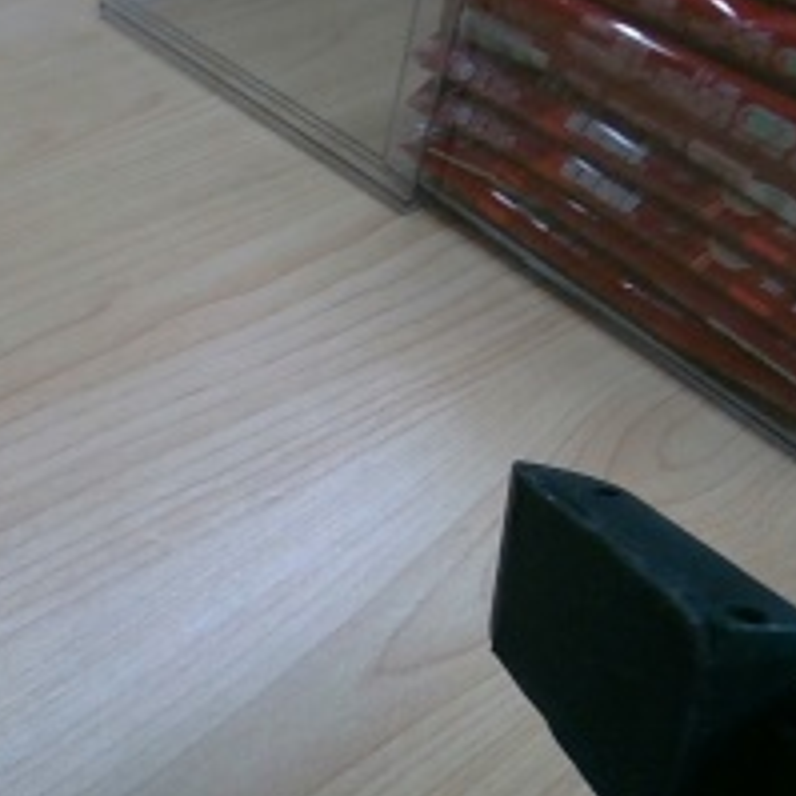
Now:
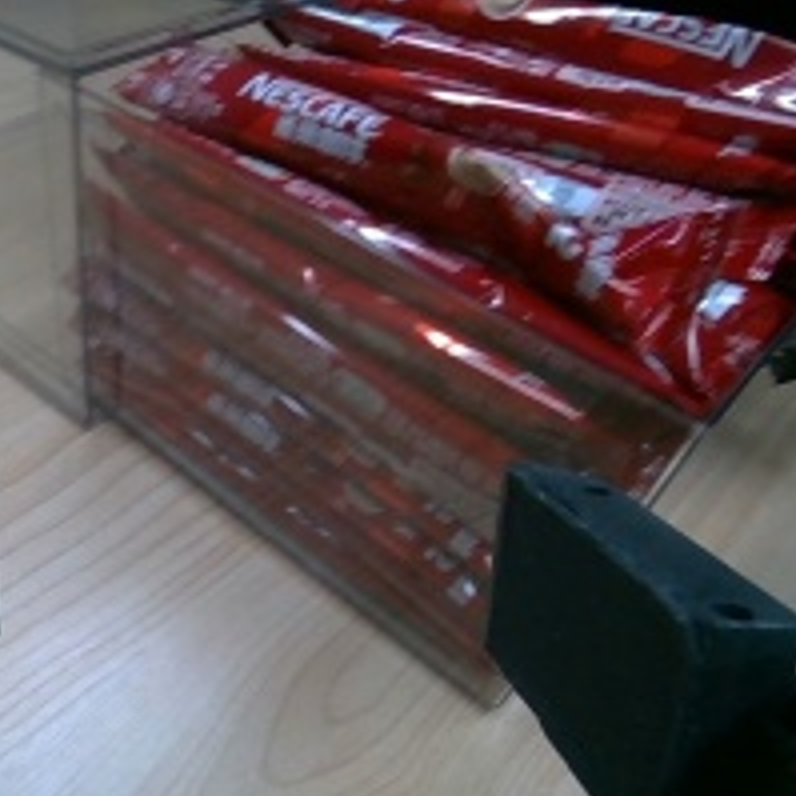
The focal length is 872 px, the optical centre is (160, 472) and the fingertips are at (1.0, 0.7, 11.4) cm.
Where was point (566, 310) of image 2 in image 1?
out of view
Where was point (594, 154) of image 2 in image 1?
out of view
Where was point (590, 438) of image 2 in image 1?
out of view
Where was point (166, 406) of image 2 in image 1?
[502, 183]
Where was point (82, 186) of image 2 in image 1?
out of view
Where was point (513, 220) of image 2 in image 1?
out of view
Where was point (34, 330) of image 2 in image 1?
[351, 123]
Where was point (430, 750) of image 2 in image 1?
[767, 500]
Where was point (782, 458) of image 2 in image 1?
out of view
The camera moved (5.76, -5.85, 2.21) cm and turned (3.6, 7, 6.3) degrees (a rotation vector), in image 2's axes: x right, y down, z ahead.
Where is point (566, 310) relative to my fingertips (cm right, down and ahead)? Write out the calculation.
In image 1: out of view, so can't triangulate
Depth: about 16.2 cm
Right of the camera = (x - centre x) * depth / focal length = (566 - 160) * 16.2 / 872 = 7.5 cm
Down from the camera = (y - centre y) * depth / focal length = (310 - 472) * 16.2 / 872 = -3.0 cm
From the fingertips = (right, down, depth) - fingertips = (7.5, -3.0, 16.2) - (1.0, 0.7, 11.4) = (6.5, -3.7, 4.8) cm
Would the fingertips close on that exact spot? no
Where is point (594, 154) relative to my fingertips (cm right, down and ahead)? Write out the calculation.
In image 1: out of view, so can't triangulate
Depth: about 19.6 cm
Right of the camera = (x - centre x) * depth / focal length = (594 - 160) * 19.6 / 872 = 9.8 cm
Down from the camera = (y - centre y) * depth / focal length = (154 - 472) * 19.6 / 872 = -7.1 cm
From the fingertips = (right, down, depth) - fingertips = (9.8, -7.1, 19.6) - (1.0, 0.7, 11.4) = (8.8, -7.8, 8.2) cm
Would the fingertips close on that exact spot? no
